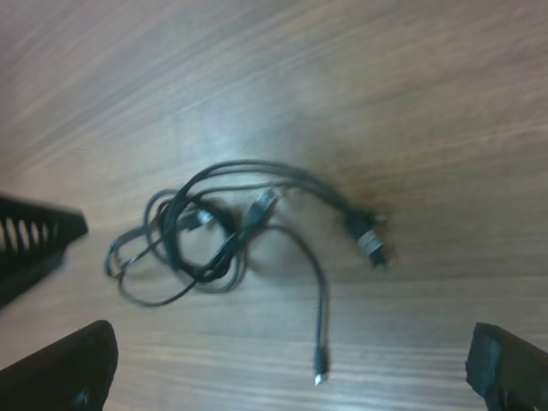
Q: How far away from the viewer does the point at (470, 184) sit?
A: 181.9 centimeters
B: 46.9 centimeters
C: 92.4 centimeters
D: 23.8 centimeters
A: D
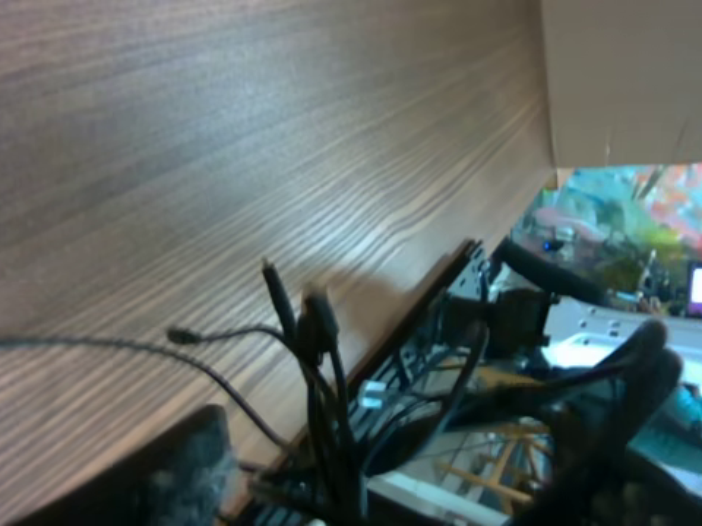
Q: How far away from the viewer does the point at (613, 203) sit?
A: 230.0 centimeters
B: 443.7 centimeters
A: A
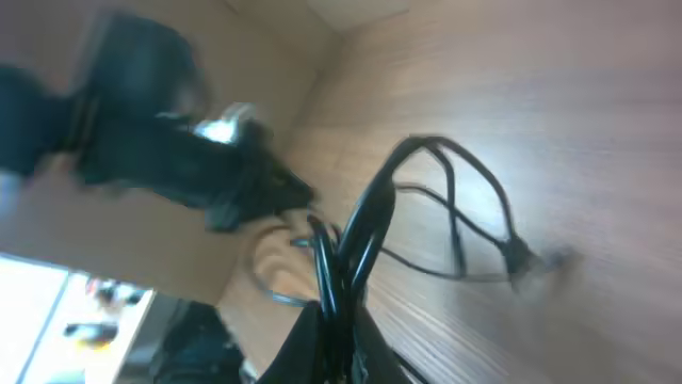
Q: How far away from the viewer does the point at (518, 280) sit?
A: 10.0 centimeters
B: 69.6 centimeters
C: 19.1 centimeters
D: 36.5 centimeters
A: D
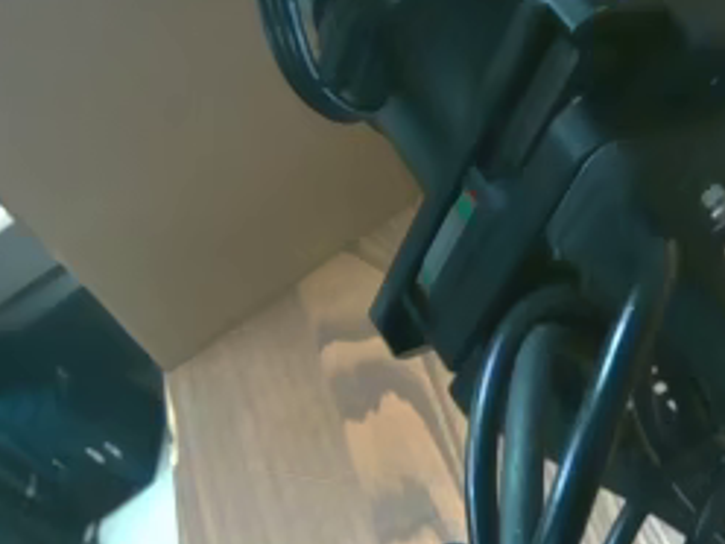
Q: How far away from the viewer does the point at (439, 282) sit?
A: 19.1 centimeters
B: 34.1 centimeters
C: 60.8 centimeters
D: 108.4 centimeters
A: A
